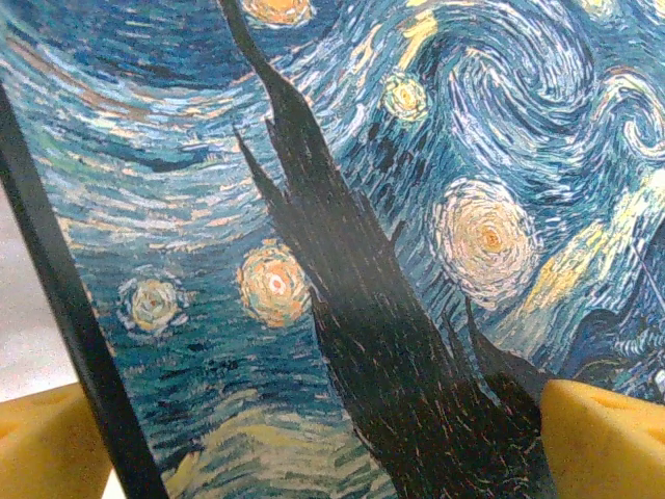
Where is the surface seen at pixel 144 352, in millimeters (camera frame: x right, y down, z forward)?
(-32, 18, 73)

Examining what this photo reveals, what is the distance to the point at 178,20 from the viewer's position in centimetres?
8.4

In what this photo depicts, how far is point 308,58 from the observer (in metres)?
0.092

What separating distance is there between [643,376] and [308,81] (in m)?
0.113

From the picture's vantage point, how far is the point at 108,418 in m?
0.070

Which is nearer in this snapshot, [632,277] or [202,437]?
[202,437]

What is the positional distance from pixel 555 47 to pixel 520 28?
13mm

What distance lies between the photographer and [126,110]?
0.256 ft

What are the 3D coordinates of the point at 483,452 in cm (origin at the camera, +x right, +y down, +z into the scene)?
(3.5, 4.4, 9.0)

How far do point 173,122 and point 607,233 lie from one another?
114 millimetres

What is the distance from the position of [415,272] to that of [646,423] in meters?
0.049

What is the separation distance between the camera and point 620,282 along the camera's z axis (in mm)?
110

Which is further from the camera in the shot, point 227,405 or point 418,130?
point 418,130

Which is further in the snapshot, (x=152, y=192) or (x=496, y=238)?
(x=496, y=238)

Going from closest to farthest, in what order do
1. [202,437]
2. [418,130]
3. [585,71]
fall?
[202,437] < [418,130] < [585,71]

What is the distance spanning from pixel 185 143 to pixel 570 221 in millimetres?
98

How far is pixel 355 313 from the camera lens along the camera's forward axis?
0.280 feet

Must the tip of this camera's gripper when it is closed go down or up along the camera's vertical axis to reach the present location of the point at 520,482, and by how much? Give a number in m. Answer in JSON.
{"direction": "down", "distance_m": 0.017}

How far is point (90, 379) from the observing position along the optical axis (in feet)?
0.229

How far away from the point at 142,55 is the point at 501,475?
0.117 metres

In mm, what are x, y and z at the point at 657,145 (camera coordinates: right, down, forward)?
(104, -34, 126)

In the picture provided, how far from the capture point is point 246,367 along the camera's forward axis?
7.8cm

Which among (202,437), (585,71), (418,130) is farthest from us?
(585,71)

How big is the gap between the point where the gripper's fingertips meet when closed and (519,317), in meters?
0.049

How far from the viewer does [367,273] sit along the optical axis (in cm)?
8.7

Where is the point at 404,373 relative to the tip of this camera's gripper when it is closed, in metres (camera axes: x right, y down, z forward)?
(0.016, -0.009, -0.007)

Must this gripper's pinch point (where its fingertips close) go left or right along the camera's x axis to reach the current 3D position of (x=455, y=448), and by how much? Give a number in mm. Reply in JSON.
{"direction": "right", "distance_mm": 27}
